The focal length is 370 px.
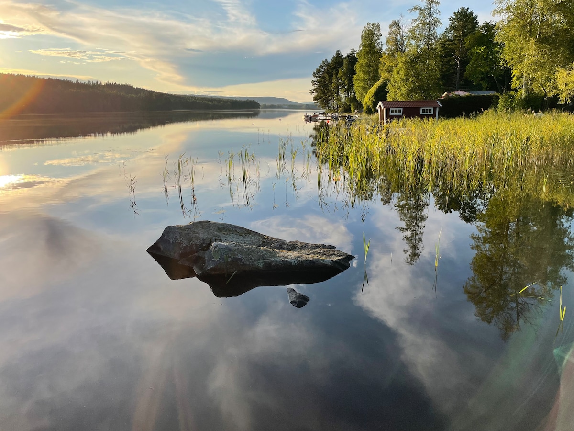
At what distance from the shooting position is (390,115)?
31984mm

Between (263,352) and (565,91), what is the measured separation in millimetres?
25768

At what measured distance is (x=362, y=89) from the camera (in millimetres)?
56438

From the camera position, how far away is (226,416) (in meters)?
2.90

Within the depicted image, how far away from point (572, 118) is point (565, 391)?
18946 millimetres

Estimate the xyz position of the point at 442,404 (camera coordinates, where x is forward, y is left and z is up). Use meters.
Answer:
(2.95, -1.25, -1.52)

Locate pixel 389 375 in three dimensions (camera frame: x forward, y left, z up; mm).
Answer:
(3287, -913, -1426)

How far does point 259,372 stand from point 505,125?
15592 millimetres

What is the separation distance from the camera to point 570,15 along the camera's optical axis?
2402cm

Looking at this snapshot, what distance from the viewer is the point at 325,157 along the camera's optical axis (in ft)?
48.8

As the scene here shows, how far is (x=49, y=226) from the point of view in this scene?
7980mm

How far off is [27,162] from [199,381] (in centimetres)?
1693

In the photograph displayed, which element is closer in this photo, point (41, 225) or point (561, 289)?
point (561, 289)

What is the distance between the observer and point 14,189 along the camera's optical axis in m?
11.3

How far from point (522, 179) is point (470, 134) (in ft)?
11.4

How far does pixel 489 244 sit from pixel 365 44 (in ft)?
188

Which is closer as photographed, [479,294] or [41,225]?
[479,294]

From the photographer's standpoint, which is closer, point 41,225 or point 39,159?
point 41,225

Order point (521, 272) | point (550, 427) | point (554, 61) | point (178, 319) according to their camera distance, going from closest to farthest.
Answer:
point (550, 427), point (178, 319), point (521, 272), point (554, 61)

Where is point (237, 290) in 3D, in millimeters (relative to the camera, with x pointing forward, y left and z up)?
(5070, 676, -1039)

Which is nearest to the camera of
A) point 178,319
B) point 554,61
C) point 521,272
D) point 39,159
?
point 178,319

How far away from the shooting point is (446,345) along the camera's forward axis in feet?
12.1

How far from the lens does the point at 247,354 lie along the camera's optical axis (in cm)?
366
